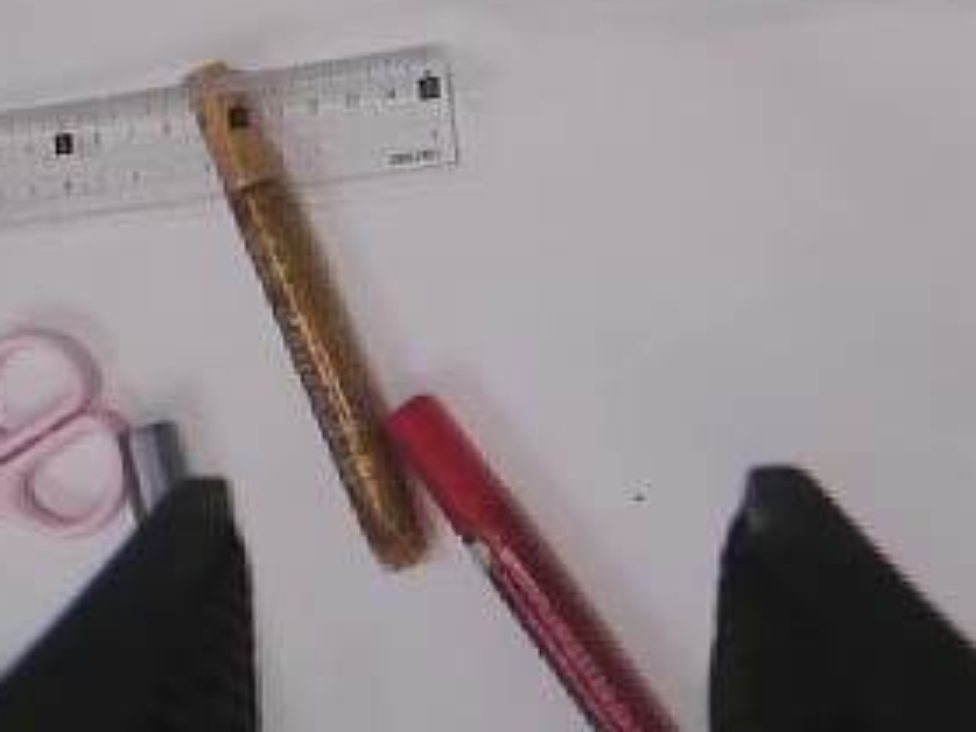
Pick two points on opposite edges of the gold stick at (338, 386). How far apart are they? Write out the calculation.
Real span ≈ 12.8 cm
Opposite edges: (209, 67), (411, 563)
Apparent span = √((411 − 209)² + (563 − 67)²) = 536 px
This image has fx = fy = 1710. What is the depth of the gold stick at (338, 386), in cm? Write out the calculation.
Distance = focal length × real span ÷ apparent span = 1710 × 12.8 ÷ 536 = 40.8 cm
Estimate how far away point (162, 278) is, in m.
0.431
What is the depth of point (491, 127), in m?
0.413
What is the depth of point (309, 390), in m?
0.410
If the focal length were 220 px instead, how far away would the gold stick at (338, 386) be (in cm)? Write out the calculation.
Distance = focal length × real span ÷ apparent span = 220 × 12.8 ÷ 536 = 5.3 cm
